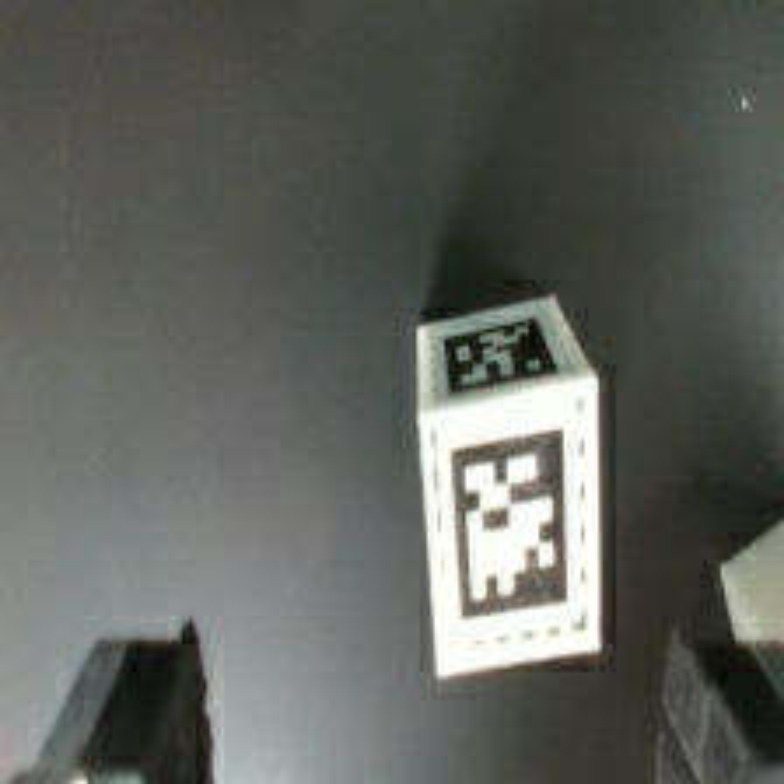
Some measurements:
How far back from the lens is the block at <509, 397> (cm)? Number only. 9.4
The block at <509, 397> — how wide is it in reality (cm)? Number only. 3.0
